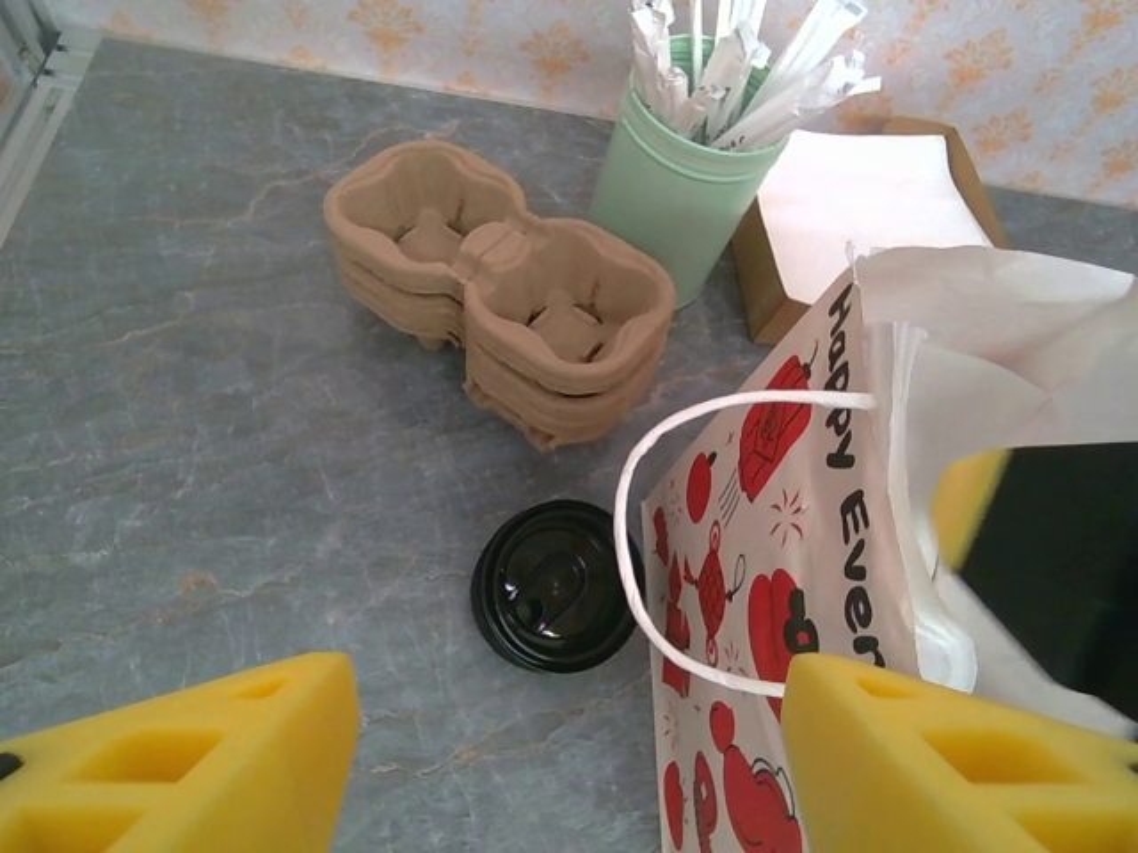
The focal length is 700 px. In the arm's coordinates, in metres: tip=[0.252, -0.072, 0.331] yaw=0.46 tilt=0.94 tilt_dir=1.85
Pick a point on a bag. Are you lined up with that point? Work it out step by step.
Bag: pixel (783, 587)
Where the gripper would land if lowered straight down: (442, 759)
Gap right in the picture ≈ 0.108 m
Gap up in the picture ≈ 0.050 m
Picture right, in the arm's axes = (cos(yaw), sin(yaw)) = (cos(0.46), sin(0.46)) = (0.896, 0.444)
Picture up, in the arm's axes = (-sin(yaw), cos(yaw)) = (-0.444, 0.896)
Move = gap right × picture right + gap up × picture up = 0.108 × (0.896, 0.444) + 0.050 × (-0.444, 0.896) = (0.075, 0.093) m
Target = tip + move = (0.252, -0.072) + (0.075, 0.093) = (0.327, 0.021) m
Distance to move = √(0.075² + 0.093²) = 0.119 m
Lined up (within 0.02 m)? 0.119 ≥ 0.02, so no
